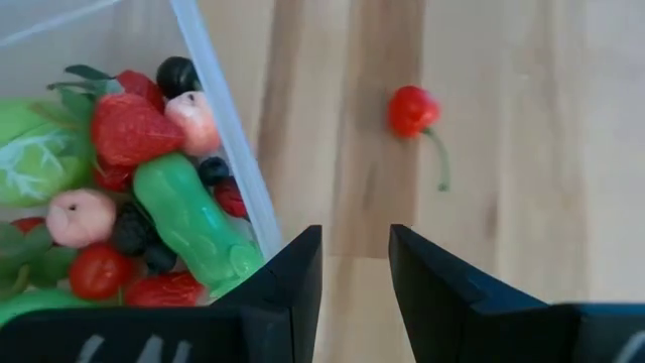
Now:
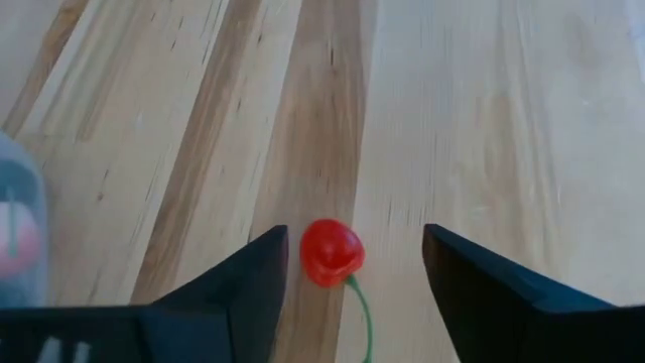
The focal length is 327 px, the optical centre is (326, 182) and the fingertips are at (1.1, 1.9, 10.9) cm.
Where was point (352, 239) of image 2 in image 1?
[429, 97]
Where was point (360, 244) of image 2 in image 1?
[435, 101]
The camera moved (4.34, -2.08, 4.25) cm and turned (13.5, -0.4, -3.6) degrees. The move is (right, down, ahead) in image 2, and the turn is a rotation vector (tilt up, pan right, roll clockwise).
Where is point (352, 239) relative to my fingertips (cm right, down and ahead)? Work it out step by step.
Match in image 1: (429, 97)
Lens distortion: small
Corrected for the turn = (429, 97) rotated by (-13.5, 0.4, 3.6) degrees = (431, 182)
Parallax in x = 431 - 352 = 79 px
Pixels from centre = 431 - 326 = 105 px
Depth = (focal length · move right - pixels from centre · move ahead) / parallax = (327 · 4.34 - 105 · 4.25) / 79 = (1419.18 - 446.25) / 79 = 972.93 / 79 = 12.3 cm
Right of the camera = (x - centre x) · depth / focal length = (352 - 326) · 12.3 / 327 = 1.0 cm
Down from the camera = (y - centre y) · depth / focal length = (239 - 182) · 12.3 / 327 = 2.1 cm
Offset = (right, down, depth) - fingertips = (1.0, 2.1, 12.3) - (1.1, 1.9, 10.9) = (-0.1, 0.2, 1.4) cm
Between the fingers? maybe
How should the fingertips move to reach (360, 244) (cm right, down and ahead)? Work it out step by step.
Match in image 1: (435, 101)
Lens distortion: small
Corrected for the turn = (435, 101) rotated by (-13.5, 0.4, 3.6) degrees = (437, 186)
Parallax in x = 437 - 360 = 77 px
Pixels from centre = 437 - 326 = 111 px
Depth = (focal length · move right - pixels from centre · move ahead) / parallax = (327 · 4.34 - 111 · 4.25) / 77 = (1419.18 - 471.75) / 77 = 947.43 / 77 = 12.3 cm
Right of the camera = (x - centre x) · depth / focal length = (360 - 326) · 12.3 / 327 = 1.3 cm
Down from the camera = (y - centre y) · depth / focal length = (244 - 182) · 12.3 / 327 = 2.3 cm
Offset = (right, down, depth) - fingertips = (1.3, 2.3, 12.3) - (1.1, 1.9, 10.9) = (0.2, 0.4, 1.4) cm
Between the fingers? maybe
